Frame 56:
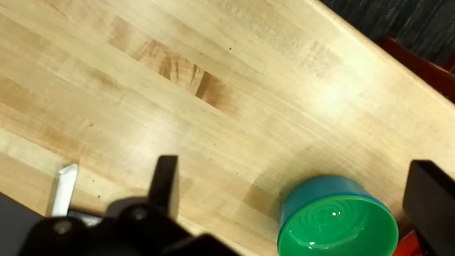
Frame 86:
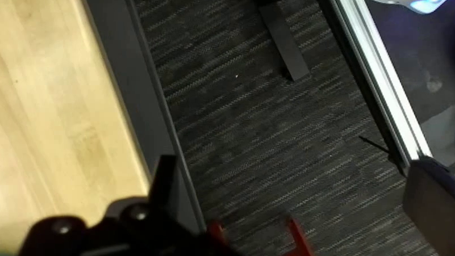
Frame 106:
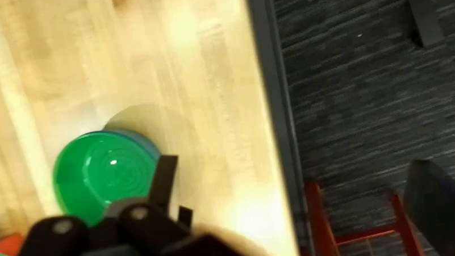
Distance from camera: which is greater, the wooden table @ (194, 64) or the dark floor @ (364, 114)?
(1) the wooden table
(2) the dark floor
(2)

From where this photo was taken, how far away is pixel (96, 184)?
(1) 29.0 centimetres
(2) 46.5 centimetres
(2)

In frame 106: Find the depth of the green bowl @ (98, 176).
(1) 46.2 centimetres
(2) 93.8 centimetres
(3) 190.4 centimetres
(1)

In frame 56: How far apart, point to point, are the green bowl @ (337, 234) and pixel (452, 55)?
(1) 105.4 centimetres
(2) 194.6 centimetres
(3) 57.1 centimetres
(1)

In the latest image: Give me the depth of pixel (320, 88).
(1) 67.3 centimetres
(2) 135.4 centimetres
(2)

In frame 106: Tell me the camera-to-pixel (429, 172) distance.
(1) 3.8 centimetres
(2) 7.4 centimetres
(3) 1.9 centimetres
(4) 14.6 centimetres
(4)

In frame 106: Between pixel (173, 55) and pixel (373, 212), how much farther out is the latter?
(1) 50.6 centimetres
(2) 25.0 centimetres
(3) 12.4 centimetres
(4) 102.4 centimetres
(4)

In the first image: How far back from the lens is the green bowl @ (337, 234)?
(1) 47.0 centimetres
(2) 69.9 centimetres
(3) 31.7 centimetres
(1)

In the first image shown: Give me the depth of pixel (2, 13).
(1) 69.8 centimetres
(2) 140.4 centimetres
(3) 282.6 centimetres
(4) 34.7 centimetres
(4)

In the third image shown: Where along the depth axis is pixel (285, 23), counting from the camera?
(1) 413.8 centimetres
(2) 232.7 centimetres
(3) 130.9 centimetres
(3)

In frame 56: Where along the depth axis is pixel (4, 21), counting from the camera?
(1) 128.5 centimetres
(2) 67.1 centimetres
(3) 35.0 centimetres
(3)

